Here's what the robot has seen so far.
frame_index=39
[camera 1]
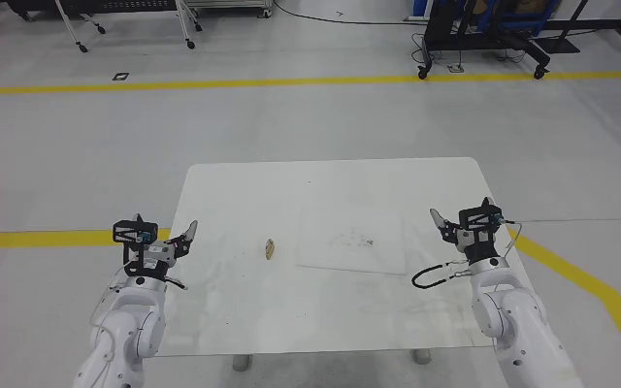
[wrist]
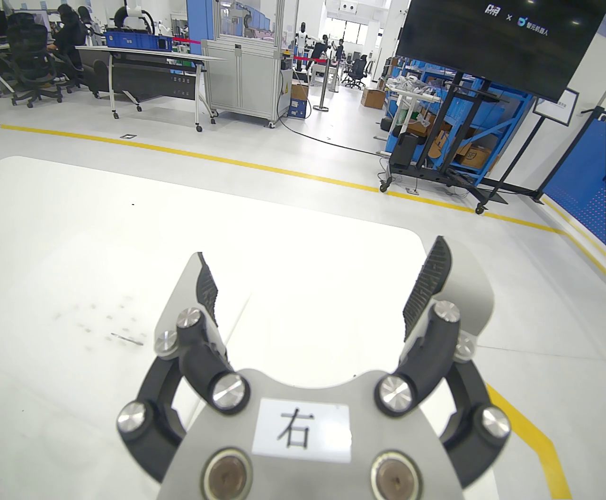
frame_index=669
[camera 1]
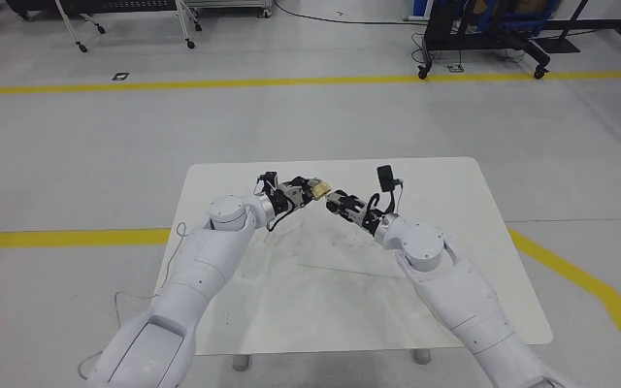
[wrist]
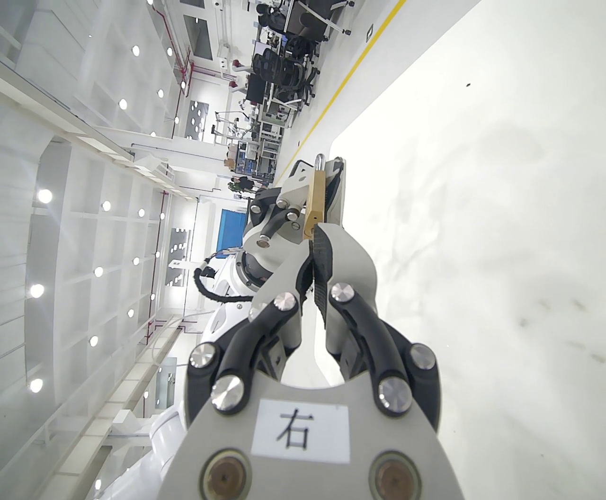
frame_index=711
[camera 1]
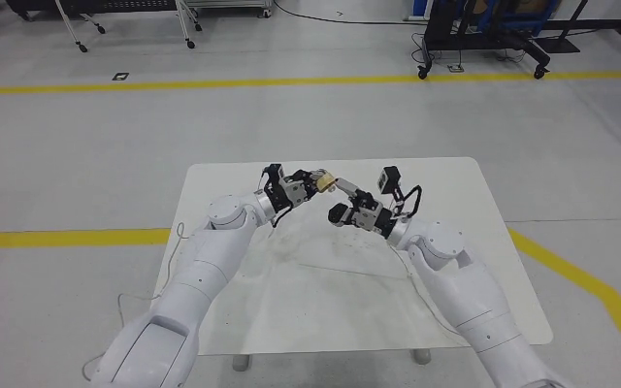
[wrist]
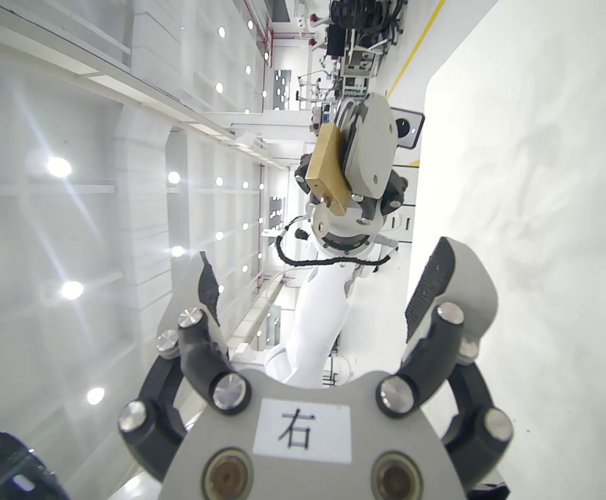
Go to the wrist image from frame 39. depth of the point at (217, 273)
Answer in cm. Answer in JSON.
{"result_cm": 34}
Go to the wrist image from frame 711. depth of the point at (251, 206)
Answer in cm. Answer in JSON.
{"result_cm": 638}
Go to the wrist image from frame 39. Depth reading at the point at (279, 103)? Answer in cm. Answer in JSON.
{"result_cm": 321}
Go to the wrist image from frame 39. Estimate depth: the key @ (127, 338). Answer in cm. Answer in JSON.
{"result_cm": 25}
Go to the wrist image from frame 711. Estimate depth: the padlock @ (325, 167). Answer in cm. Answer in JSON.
{"result_cm": 14}
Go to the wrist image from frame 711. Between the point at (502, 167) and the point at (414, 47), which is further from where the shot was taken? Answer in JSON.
{"result": "point at (414, 47)"}
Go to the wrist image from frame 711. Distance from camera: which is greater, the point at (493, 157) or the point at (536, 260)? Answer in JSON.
{"result": "point at (493, 157)"}
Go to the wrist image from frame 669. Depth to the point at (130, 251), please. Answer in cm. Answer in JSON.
{"result_cm": 494}
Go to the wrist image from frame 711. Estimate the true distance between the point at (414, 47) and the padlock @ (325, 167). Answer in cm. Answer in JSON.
{"result_cm": 364}
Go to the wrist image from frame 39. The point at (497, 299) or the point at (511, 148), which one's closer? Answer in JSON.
{"result": "point at (497, 299)"}
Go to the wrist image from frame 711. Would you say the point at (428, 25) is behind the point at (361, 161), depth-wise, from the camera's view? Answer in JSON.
{"result": true}
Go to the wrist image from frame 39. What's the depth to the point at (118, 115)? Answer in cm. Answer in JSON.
{"result_cm": 254}
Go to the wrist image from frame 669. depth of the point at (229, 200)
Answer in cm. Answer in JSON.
{"result_cm": 626}
